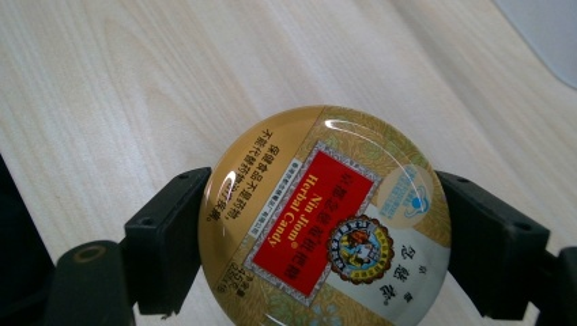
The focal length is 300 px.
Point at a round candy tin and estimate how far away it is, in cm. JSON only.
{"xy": [325, 222], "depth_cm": 7.6}
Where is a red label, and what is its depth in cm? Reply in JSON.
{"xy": [331, 190], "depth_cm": 7.7}
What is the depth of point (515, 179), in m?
0.132
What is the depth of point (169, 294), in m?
0.067
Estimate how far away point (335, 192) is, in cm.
7.7
